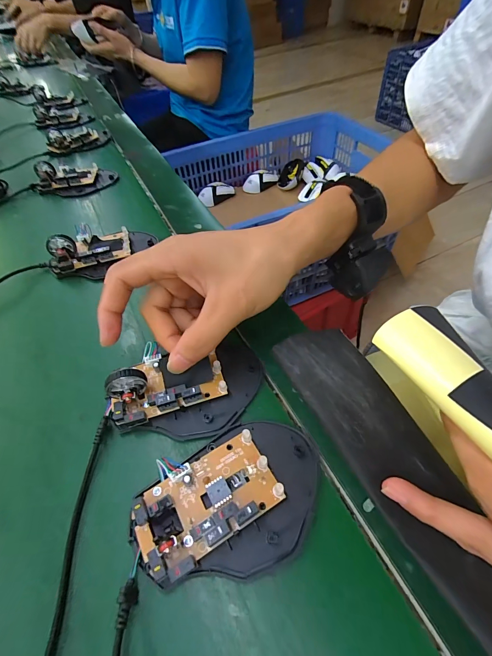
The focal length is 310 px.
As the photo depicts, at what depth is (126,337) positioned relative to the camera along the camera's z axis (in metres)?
0.249

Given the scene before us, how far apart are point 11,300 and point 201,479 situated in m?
0.261

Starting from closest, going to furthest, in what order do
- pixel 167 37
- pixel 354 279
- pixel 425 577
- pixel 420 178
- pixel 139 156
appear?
pixel 425 577 → pixel 354 279 → pixel 420 178 → pixel 139 156 → pixel 167 37

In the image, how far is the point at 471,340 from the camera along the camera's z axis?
34.2 cm

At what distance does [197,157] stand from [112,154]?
404mm

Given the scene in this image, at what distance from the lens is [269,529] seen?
17.0 centimetres

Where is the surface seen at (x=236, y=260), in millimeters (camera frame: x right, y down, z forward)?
(-6, -43, 198)

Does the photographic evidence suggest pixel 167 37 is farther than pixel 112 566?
Yes

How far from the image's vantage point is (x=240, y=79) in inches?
33.63

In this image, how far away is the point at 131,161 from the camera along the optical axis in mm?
471

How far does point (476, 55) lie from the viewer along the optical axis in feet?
0.733

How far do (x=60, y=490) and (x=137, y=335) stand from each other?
114 millimetres

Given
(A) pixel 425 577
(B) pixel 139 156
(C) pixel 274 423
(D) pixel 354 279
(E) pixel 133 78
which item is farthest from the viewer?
(E) pixel 133 78

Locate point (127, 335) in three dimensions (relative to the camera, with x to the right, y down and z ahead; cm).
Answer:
(-9.6, 0.6, 25.0)

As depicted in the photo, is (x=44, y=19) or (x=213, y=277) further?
(x=44, y=19)

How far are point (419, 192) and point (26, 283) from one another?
403 mm

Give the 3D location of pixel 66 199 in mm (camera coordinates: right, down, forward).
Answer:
(-243, -174, 419)

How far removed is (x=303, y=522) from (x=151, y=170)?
1.557 feet

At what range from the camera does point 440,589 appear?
0.147 m

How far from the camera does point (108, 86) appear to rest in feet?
4.159

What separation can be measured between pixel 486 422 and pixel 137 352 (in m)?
0.223

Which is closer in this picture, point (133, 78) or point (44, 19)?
point (44, 19)

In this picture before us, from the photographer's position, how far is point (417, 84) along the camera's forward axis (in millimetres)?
267
